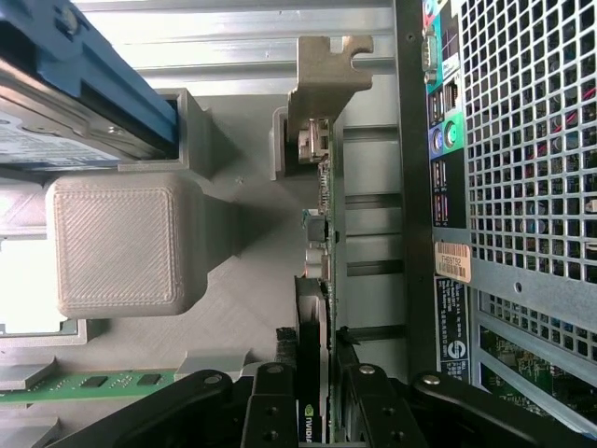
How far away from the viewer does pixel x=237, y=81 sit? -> 216mm
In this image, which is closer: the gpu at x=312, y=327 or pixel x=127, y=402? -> the gpu at x=312, y=327
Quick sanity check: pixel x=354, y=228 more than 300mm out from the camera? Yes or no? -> no
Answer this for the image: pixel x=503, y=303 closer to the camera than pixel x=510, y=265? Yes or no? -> no
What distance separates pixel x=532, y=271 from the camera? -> 125mm
